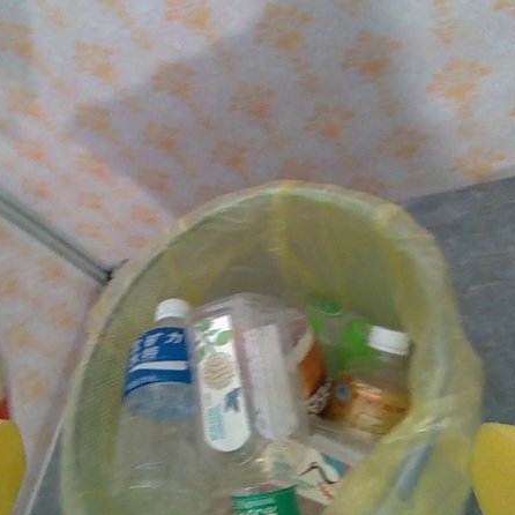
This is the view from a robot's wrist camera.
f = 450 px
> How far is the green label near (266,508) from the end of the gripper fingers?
approximately 18.8 centimeters
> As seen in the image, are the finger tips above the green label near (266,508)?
yes
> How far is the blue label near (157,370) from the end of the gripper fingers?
approximately 22.7 centimeters
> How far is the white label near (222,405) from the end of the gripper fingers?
approximately 17.4 centimeters
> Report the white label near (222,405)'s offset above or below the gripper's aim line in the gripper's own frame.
11.1 centimeters down
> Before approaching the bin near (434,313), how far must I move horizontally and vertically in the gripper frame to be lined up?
9.0 centimeters right / 3.9 centimeters down
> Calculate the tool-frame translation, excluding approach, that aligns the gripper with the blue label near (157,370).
6.1 centimeters left / 12.3 centimeters down
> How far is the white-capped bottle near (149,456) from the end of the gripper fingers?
approximately 21.1 centimeters
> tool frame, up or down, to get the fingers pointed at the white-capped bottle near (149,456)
down
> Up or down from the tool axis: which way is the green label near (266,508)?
down
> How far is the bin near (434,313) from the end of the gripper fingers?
approximately 15.3 centimeters
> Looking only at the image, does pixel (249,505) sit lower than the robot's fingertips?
yes
